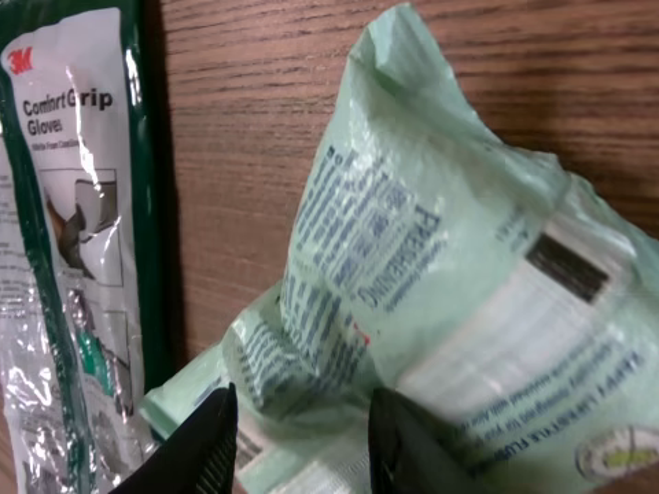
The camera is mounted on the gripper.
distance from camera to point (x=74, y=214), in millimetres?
153 mm
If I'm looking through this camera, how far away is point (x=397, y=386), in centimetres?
8.3 cm
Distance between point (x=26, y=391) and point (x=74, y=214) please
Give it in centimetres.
11.6 cm
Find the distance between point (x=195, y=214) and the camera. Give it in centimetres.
14.1 cm
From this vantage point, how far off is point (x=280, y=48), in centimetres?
11.3 cm
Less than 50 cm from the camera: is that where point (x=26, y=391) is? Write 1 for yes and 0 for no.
1
